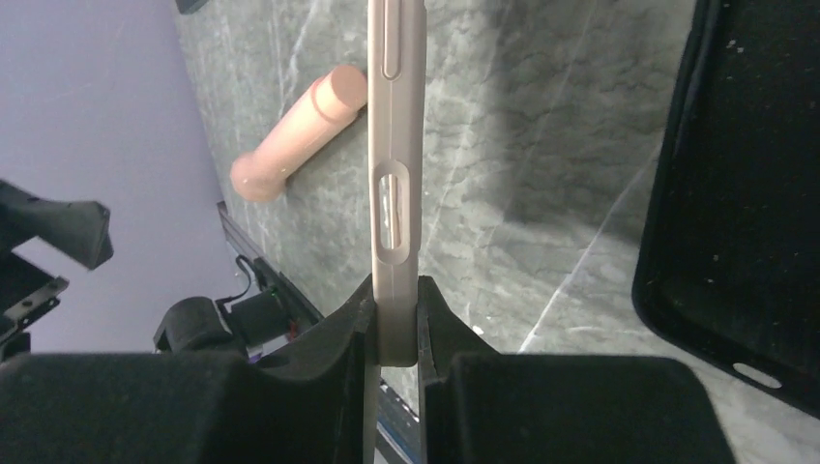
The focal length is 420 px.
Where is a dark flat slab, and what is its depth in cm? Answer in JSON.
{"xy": [736, 193], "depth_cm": 11.2}
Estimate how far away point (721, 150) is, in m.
0.111
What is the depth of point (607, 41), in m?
0.130
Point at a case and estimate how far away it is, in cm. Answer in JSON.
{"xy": [396, 145], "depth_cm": 9.6}
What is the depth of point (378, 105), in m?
0.093
